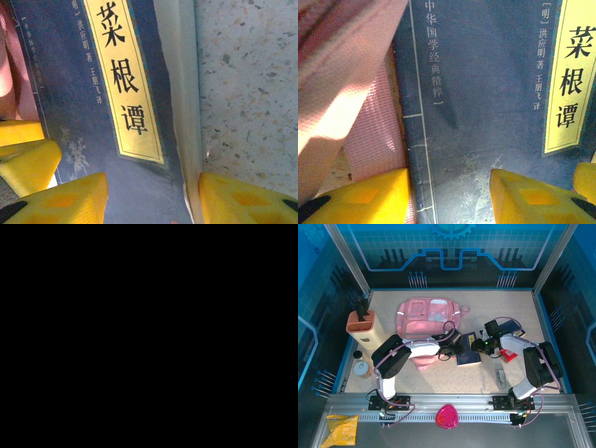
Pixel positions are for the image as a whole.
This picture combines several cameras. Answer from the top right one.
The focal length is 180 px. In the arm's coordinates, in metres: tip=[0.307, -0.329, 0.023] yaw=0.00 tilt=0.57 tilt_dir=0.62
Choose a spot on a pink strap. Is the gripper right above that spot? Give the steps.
Pink strap: at (368, 135)
Spot straight below the gripper: (448, 177)
Offset right in the image: about -0.036 m
Offset up in the image: about 0.025 m
Image right, in the arm's axes = (cos(yaw), sin(yaw)) = (cos(0.00), sin(0.00)) = (1.000, 0.000)
Image up, in the arm's axes = (-sin(yaw), cos(yaw)) = (0.000, 1.000)
Move = offset right * image right + offset up * image up = -0.036 * (1.000, 0.000) + 0.025 * (0.000, 1.000) = (-0.036, 0.025) m
Goal = tip + move = (0.307, -0.329) + (-0.036, 0.025) = (0.271, -0.304) m
Distance to move = sqrt((-0.036)^2 + 0.025^2) = 0.044 m
Lined up (within 0.02 m)? 0.044 >= 0.02, so no
